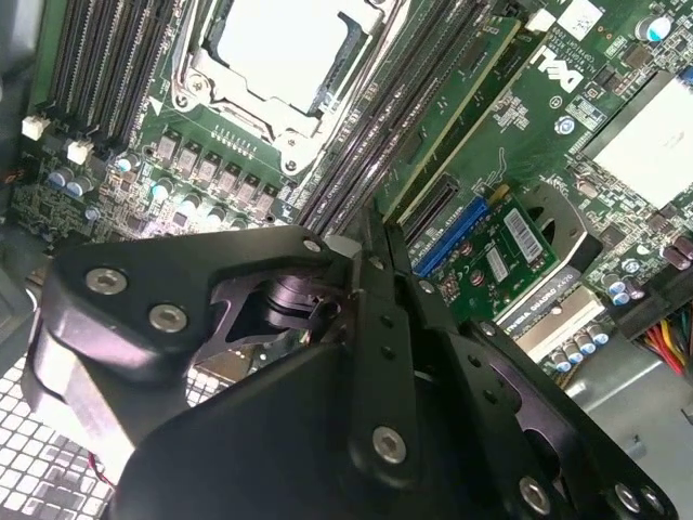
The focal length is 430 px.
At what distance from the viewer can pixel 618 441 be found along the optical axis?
221 millimetres

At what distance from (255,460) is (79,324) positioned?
0.115 feet

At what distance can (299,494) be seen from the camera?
5.9 centimetres

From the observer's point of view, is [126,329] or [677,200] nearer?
[126,329]

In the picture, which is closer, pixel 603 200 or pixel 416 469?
pixel 416 469

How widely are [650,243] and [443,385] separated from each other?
7.29 inches

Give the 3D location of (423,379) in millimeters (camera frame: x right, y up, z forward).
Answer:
(18, -28, 97)

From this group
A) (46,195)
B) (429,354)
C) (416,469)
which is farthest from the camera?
(46,195)

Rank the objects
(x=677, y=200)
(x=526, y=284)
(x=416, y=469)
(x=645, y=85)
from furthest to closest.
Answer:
1. (x=677, y=200)
2. (x=645, y=85)
3. (x=526, y=284)
4. (x=416, y=469)

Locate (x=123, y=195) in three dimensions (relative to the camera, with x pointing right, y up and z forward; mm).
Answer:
(-115, 32, 222)

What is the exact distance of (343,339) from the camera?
0.308 ft

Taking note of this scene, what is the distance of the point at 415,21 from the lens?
16.9 centimetres

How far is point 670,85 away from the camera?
0.546ft

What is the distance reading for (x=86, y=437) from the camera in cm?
7.6

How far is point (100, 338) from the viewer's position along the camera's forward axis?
0.067 metres

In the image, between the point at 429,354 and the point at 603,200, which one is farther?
the point at 603,200

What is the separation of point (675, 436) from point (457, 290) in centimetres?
12.7

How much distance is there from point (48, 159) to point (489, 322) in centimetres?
22.2

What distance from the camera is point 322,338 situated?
0.374 feet

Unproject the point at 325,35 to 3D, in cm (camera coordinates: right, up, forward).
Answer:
(-0.8, 8.8, 16.9)

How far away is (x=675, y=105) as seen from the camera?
0.171m

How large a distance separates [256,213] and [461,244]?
0.104m

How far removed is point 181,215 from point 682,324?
25.8 centimetres
